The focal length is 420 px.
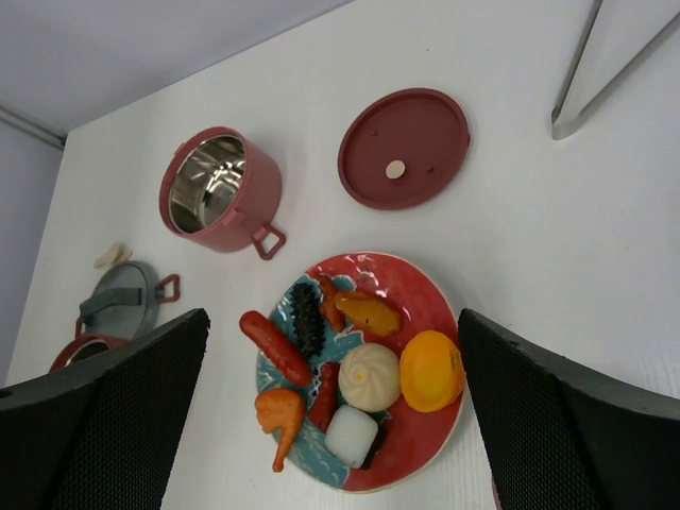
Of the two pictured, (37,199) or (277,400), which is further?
(37,199)

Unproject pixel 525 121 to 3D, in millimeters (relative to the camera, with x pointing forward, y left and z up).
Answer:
(395, -178, 131)

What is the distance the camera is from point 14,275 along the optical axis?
0.784m

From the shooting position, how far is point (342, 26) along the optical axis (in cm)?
55.5

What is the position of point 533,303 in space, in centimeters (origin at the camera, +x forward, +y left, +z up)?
(34.7, -16.3, -3.7)

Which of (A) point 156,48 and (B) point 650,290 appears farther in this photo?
(A) point 156,48

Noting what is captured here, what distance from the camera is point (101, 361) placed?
9.4 centimetres

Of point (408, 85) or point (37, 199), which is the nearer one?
point (408, 85)

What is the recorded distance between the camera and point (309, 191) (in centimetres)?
49.8

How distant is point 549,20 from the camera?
414 millimetres

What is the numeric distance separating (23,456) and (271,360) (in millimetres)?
356

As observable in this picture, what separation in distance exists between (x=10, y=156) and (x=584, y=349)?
1013 millimetres

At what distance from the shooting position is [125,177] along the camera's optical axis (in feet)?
2.298

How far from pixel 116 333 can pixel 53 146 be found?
0.558 meters

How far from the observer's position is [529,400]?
0.095 metres

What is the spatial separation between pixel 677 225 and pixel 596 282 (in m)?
0.071

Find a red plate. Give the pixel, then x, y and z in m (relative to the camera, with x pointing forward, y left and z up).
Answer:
[420,292], at (0.373, -0.072, -0.031)

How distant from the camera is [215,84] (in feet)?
2.154
